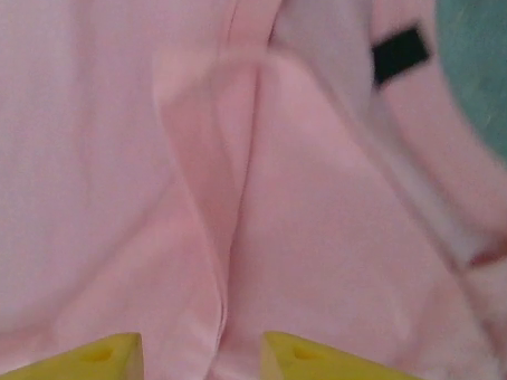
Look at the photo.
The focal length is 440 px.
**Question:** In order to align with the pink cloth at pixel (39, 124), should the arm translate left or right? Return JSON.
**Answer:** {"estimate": "left"}

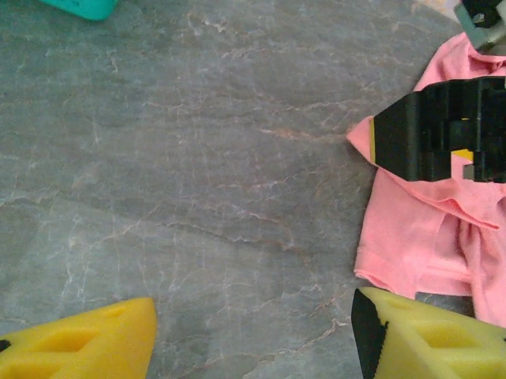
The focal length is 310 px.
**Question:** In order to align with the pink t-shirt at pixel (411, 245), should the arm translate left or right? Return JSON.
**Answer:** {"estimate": "right"}

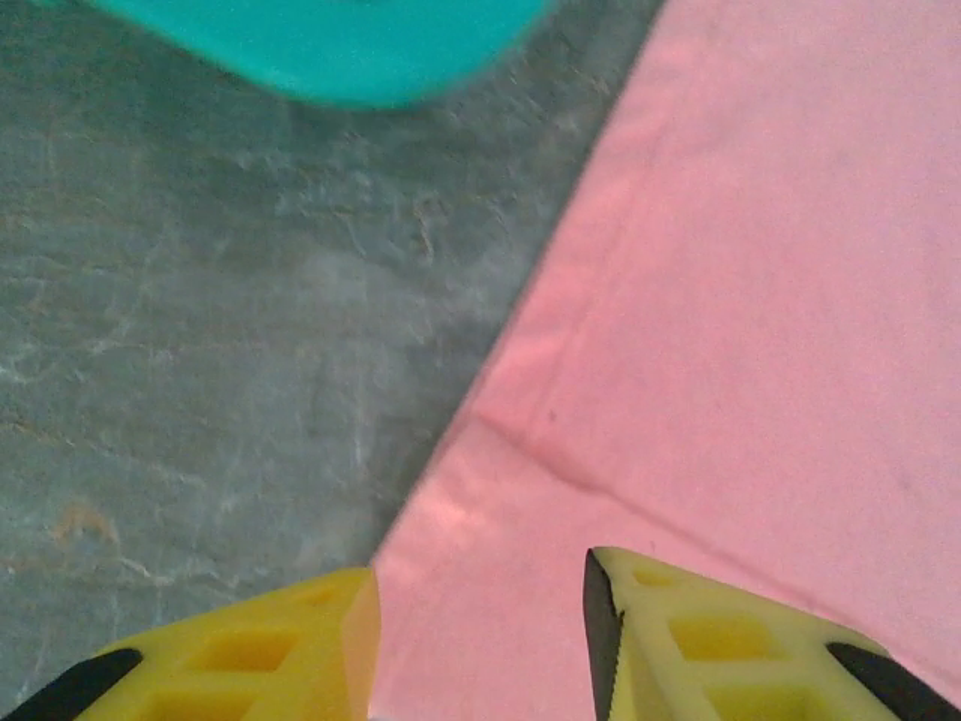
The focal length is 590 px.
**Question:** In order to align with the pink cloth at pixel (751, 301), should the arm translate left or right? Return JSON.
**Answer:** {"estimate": "right"}

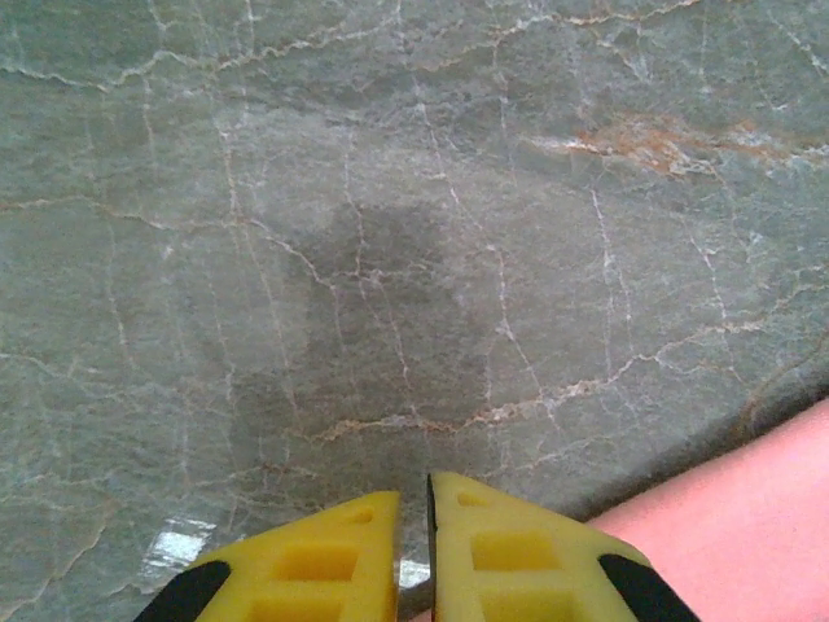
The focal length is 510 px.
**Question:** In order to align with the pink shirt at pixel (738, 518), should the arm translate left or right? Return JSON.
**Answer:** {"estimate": "right"}

